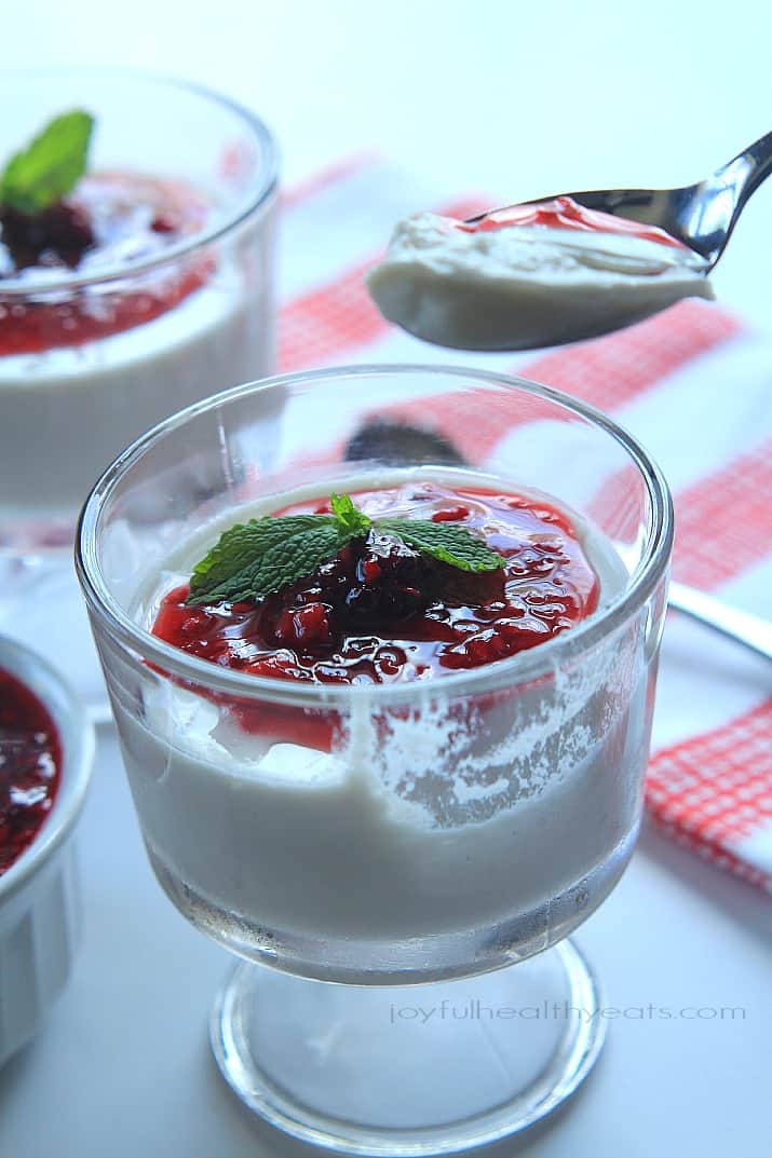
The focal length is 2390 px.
> I'd like to know how much farther the point at <763, 594> is than the fresh mint sprig near <314, 545> from where the camera is. Answer in a sentence.
The gap is 11.5 cm.
> Tell me the distance from the viewpoint to the point at <309, 550>. Tell me briefly.
Around 35.2 cm.
> Estimate depth: the coconut panna cotta dessert near <384, 725>. Answer in a sentence.
The depth is 31.7 cm.
> How far from the camera would you say the glossy berry sauce near <404, 599> is? Tell me briefly.
34.4 cm.
> the point at <248, 338> vs the point at <460, 887>, which is further away
Tell me briefly.
The point at <248, 338>.
